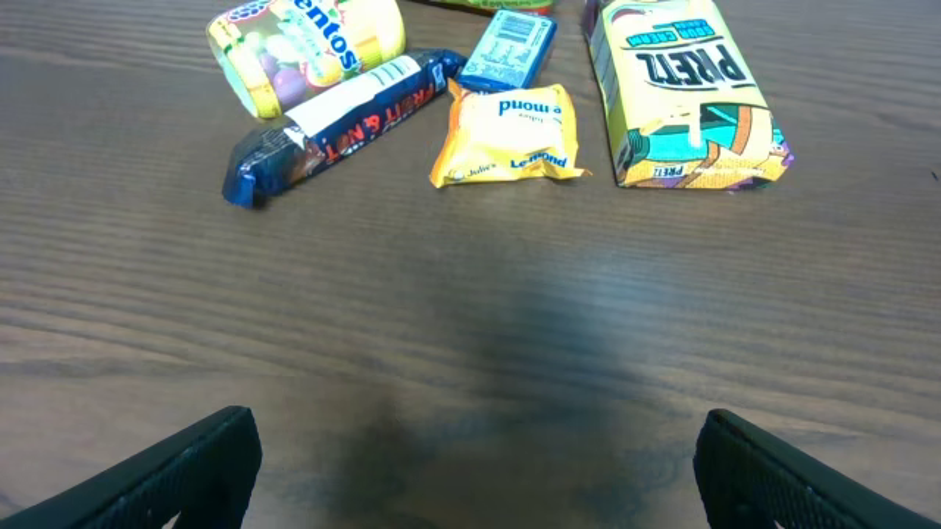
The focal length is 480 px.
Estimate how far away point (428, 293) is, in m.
0.215
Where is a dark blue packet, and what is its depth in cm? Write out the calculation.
Location: (325, 130)
Endpoints: (223, 186), (459, 54)
Size in pixels = √((459 − 223)² + (186 − 54)²) = 270 px
Actual size ≈ 14.3 cm
Depth = focal length × actual size ÷ size in pixels = 480 × 14.3 ÷ 270 = 25.4 cm
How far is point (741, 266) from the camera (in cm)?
22.3
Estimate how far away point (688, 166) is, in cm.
22.8
